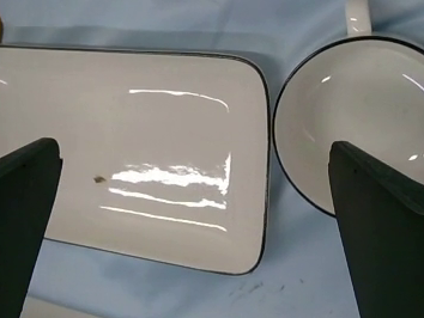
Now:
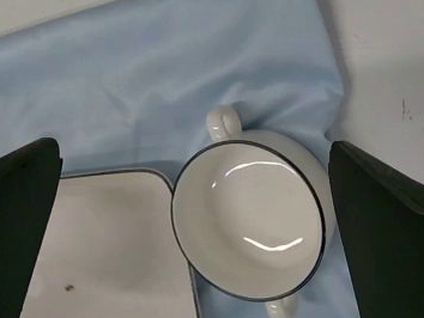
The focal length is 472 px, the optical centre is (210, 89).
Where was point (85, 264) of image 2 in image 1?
[127, 155]
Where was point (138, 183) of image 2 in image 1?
[223, 71]
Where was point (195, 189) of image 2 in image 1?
[303, 88]
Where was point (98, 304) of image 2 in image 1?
[136, 200]
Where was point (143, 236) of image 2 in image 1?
[212, 133]
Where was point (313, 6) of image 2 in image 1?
out of view
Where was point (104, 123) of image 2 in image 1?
out of view
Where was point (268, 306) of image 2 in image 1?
hidden
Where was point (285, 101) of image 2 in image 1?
out of view
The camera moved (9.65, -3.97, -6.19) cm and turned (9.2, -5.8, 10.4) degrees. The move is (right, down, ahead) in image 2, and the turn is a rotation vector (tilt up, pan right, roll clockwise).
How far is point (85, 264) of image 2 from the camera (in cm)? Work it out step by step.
In image 1: (127, 155)
Lens distortion: small
Corrected for the turn = (127, 155) rotated by (-9.2, 5.8, -10.4) degrees = (194, 243)
Parallax in x = 194 - 85 = 109 px
Pixels from centre = 194 - 210 = -16 px
Depth = (focal length · move right - pixels from centre · move ahead) / parallax = (472 · 9.65 - (-16) · (-6.19)) / 109 = (4554.8 - 99.04) / 109 = 4455.76 / 109 = 40.9 cm
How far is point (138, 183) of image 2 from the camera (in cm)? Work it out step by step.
In image 1: (223, 71)
Lens distortion: small
Corrected for the turn = (223, 71) rotated by (-9.2, 5.8, -10.4) degrees = (275, 140)
Parallax in x = 275 - 138 = 137 px
Pixels from centre = 275 - 210 = 65 px
Depth = (focal length · move right - pixels from centre · move ahead) / parallax = (472 · 9.65 - 65 · (-6.19)) / 137 = (4554.8 - (-402.35)) / 137 = 4957.15 / 137 = 36.2 cm
